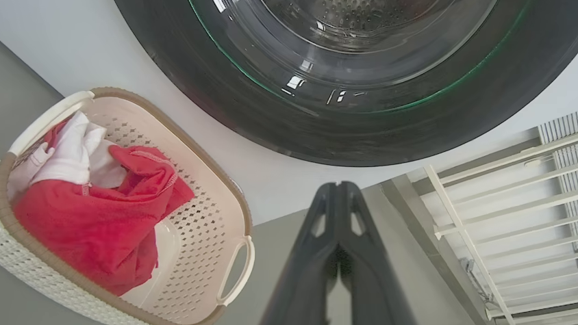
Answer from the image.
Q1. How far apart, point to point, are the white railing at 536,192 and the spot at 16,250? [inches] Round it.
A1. Approximately 64 in.

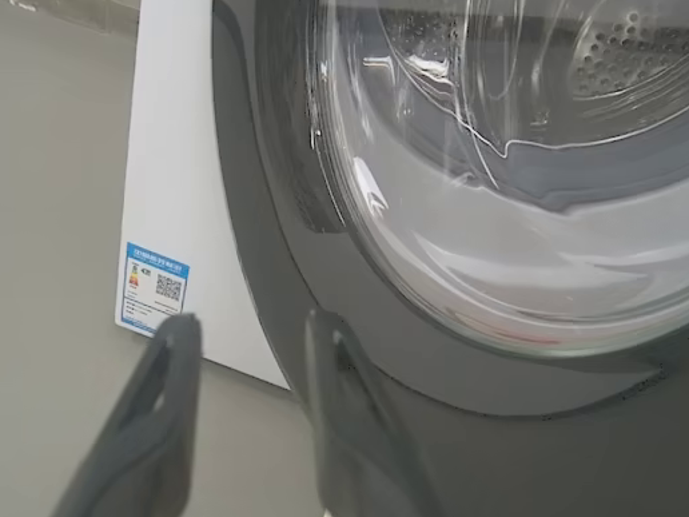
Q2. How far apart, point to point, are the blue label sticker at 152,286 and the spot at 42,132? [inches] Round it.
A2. Approximately 15 in.

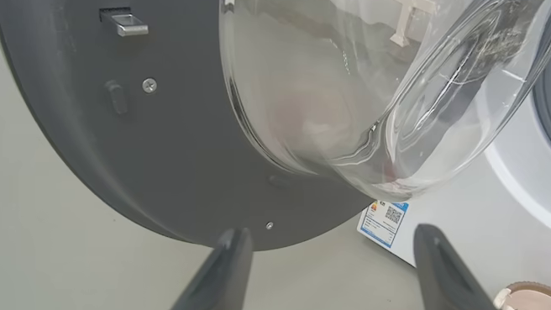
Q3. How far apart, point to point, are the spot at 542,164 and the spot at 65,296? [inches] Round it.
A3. Approximately 26 in.

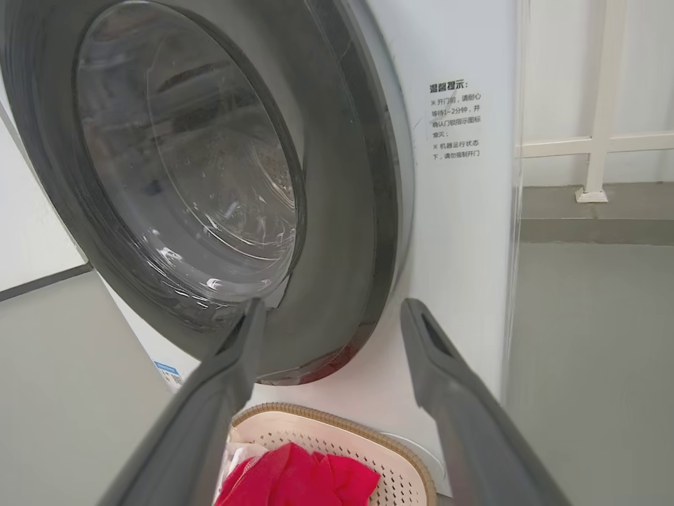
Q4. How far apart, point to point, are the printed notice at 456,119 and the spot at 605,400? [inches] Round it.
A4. Approximately 23 in.

